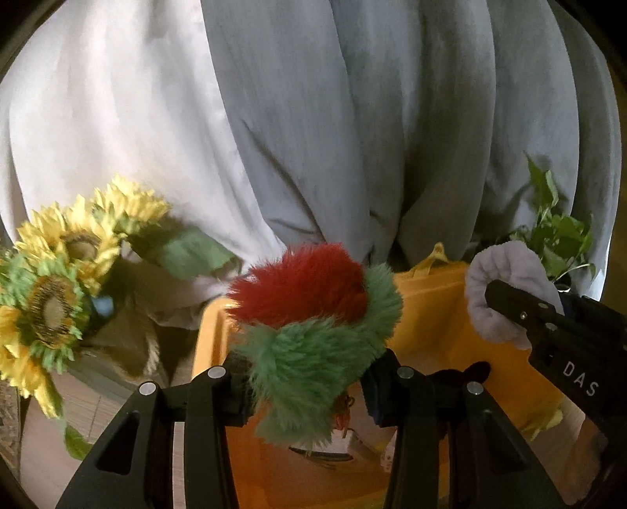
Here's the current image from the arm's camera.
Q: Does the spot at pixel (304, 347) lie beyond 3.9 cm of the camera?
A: yep
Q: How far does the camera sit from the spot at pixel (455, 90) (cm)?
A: approx. 17.0 cm
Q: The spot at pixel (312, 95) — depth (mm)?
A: approx. 185 mm
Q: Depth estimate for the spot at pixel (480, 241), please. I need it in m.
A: approx. 0.367 m
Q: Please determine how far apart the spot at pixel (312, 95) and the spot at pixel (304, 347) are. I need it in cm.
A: approx. 21.7 cm
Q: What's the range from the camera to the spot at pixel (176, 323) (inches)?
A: approx. 13.8 in
